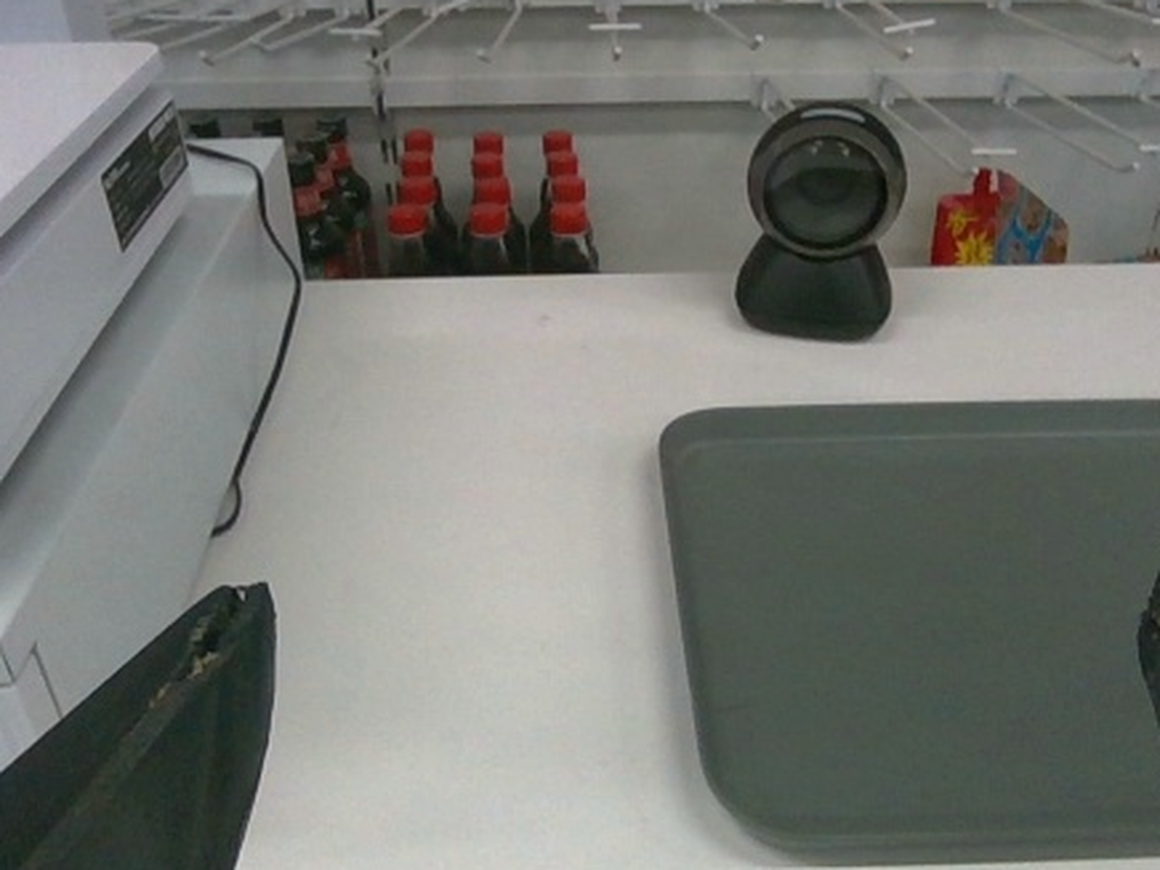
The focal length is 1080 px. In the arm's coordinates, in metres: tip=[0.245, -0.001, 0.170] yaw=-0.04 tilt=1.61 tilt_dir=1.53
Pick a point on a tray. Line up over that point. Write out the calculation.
Tray: at (913, 586)
Going straight down, the gripper lands: below the image
Error right in the image: about 0.127 m
Error up in the image: about 0.277 m
Image right, in the arm's axes = (cos(yaw), sin(yaw)) = (cos(-0.04), sin(-0.04)) = (0.999, -0.040)
Image up, in the arm's axes = (-sin(yaw), cos(yaw)) = (0.040, 0.999)
Move = error right * image right + error up * image up = 0.127 * (0.999, -0.040) + 0.277 * (0.040, 0.999) = (0.138, 0.272) m
Target = tip + move = (0.245, -0.001) + (0.138, 0.272) = (0.383, 0.271) m
Distance to move = sqrt(0.138^2 + 0.272^2) = 0.305 m
Lined up already (within 0.02 m)? 0.305 >= 0.02, so no
